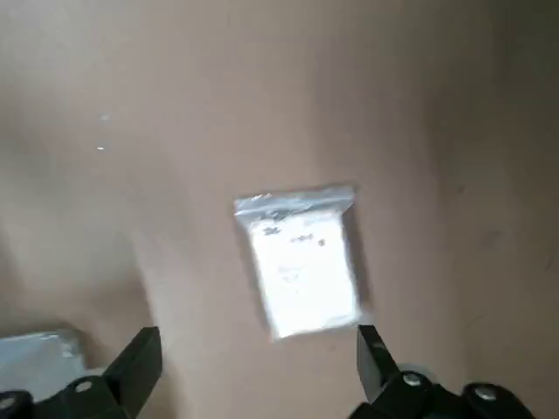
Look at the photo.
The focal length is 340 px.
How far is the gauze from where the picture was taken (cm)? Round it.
28 cm.
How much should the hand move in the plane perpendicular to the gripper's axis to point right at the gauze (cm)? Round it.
Right: 3 cm / up: 0 cm.
